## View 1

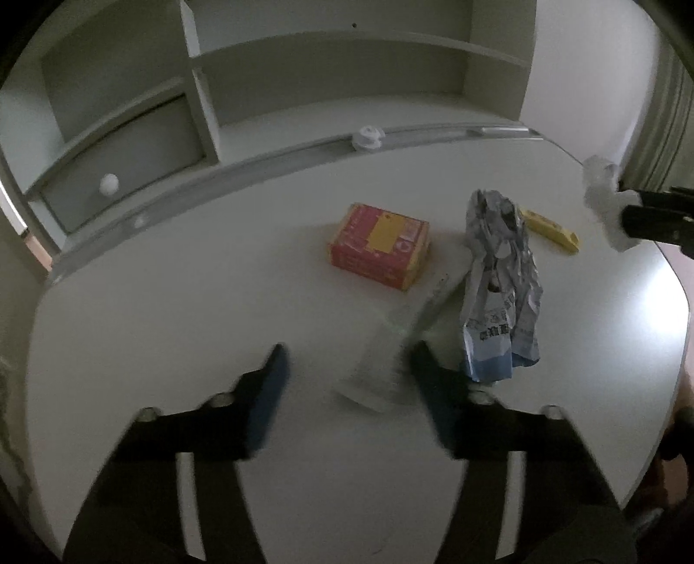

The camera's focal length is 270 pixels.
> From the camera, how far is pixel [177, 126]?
19.6 centimeters.
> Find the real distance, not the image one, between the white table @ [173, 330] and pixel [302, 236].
10.4 centimeters.
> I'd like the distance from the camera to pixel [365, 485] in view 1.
9.2 centimeters.
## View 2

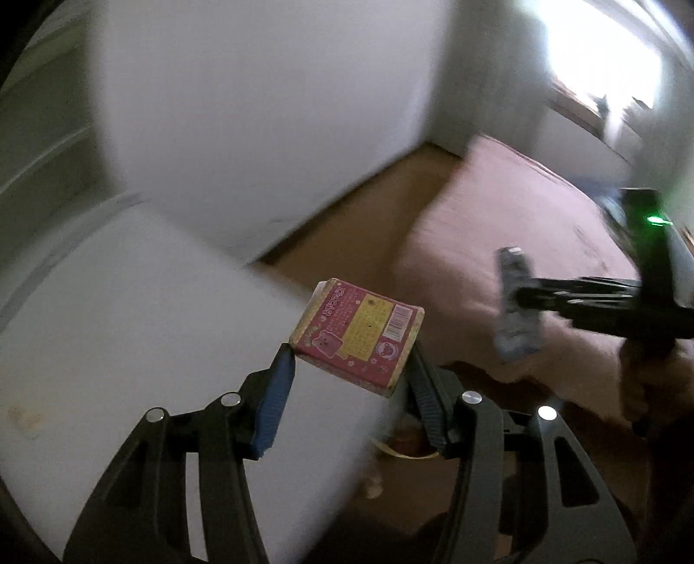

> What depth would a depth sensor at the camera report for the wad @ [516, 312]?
20.3 centimeters.
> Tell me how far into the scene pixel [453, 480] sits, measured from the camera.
58.9 centimeters.
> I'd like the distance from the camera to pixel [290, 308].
18.9 centimeters.
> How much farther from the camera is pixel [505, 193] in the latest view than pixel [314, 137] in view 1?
72.8 centimeters.
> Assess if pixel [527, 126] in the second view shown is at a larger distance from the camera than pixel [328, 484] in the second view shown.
Yes.
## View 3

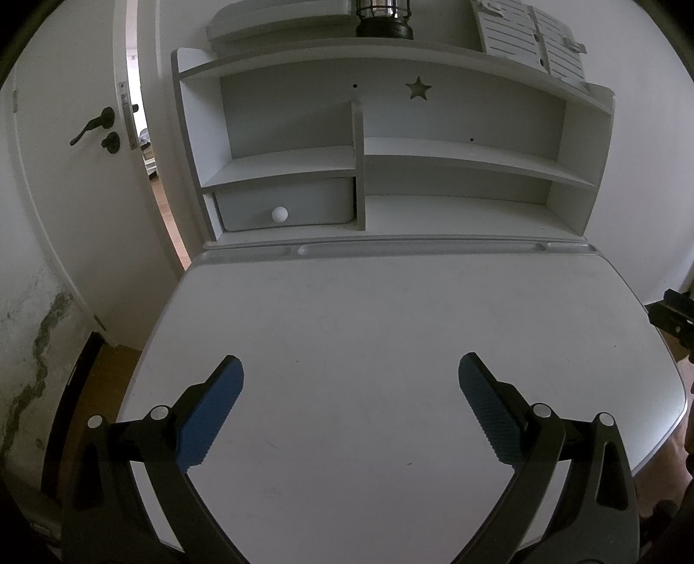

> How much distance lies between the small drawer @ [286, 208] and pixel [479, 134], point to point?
40.2 centimeters.
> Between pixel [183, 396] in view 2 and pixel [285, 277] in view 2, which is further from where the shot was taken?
Pixel [285, 277] in view 2.
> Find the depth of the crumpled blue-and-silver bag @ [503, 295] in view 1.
11.2 centimeters.
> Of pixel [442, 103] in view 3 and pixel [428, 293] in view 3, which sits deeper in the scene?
Pixel [442, 103] in view 3.
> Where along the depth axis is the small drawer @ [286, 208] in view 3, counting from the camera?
40.2 centimeters.
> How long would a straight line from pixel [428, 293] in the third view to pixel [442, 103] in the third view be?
36.4 centimeters.
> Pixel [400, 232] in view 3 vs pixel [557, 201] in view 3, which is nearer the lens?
Pixel [400, 232] in view 3.
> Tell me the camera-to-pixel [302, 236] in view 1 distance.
17.5 centimeters.
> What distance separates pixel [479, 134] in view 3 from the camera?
42.7 centimeters.
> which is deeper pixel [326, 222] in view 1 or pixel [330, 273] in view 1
Pixel [326, 222] in view 1.
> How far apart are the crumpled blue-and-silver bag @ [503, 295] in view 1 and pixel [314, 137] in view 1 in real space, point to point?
25.5 centimeters.
